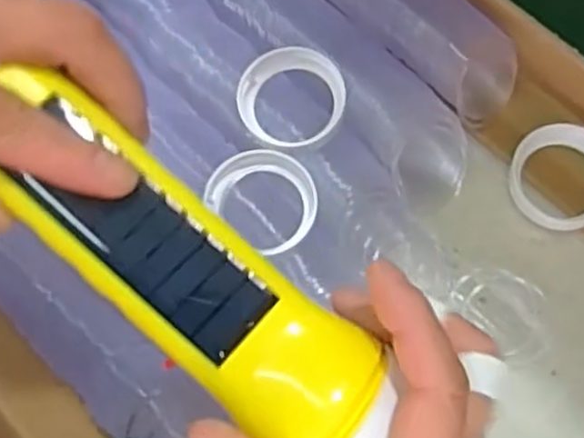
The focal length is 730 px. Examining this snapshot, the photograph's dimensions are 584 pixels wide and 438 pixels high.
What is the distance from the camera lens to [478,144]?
0.390m

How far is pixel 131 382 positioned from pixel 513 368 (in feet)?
0.615

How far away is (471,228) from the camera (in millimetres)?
393

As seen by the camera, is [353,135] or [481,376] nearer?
[481,376]

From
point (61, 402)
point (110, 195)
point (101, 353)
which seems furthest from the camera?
point (61, 402)

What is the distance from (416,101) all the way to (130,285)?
213 millimetres

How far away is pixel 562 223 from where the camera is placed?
0.367 meters

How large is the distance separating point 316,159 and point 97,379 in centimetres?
15.1

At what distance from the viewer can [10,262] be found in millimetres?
376

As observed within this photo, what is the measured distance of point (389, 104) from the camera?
389 mm

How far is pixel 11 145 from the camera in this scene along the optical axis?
208 millimetres

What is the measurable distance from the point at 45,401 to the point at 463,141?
25.9 centimetres

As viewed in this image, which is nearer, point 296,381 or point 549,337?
point 296,381

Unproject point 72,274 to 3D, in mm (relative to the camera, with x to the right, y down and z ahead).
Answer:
(-107, 27, 363)

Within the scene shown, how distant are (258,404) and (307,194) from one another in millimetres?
155

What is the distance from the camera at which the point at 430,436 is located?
201mm

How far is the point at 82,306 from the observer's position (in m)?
0.361

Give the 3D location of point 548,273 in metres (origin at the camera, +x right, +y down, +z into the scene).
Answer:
(0.132, 0.028, 0.371)

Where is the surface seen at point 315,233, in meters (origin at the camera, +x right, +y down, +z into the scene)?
(0.012, 0.007, 0.365)

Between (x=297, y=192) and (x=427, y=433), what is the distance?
0.184 m

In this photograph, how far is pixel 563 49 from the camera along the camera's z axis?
35.6 cm

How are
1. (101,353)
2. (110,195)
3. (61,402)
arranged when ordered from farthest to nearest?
(61,402)
(101,353)
(110,195)
